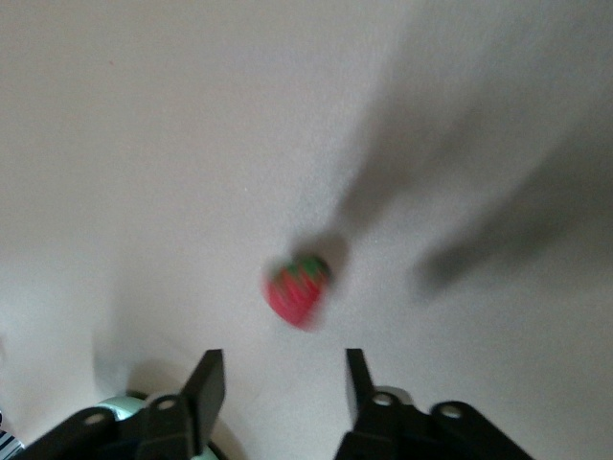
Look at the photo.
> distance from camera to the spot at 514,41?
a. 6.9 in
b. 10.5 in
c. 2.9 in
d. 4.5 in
d
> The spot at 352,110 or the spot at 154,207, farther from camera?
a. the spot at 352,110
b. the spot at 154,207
b
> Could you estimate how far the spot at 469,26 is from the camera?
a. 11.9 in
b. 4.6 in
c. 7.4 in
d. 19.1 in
b
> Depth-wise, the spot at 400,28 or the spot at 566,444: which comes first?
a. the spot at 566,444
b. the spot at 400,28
b
